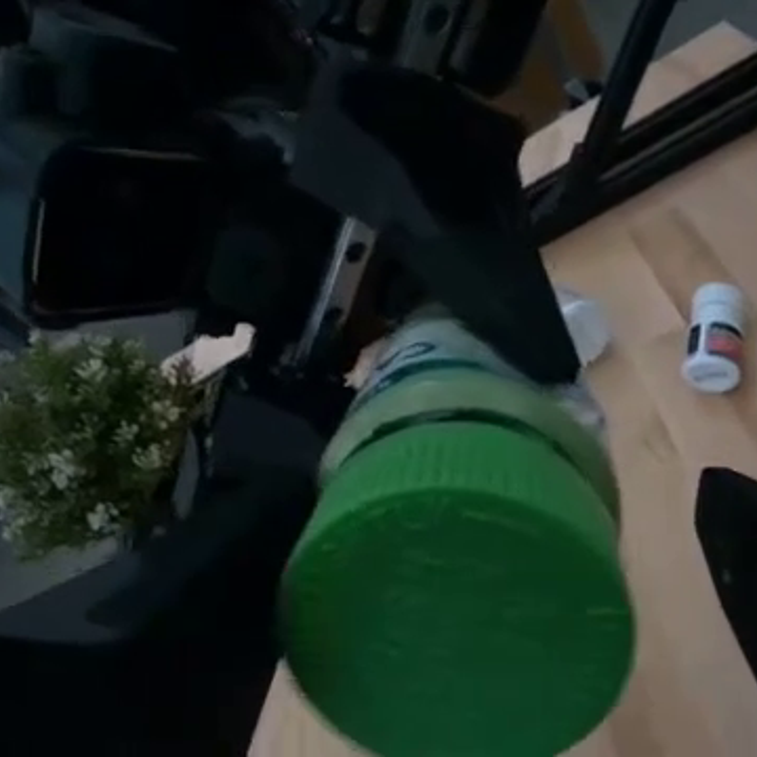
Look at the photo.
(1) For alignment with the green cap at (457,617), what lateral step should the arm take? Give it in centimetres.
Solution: 1.0 centimetres left.
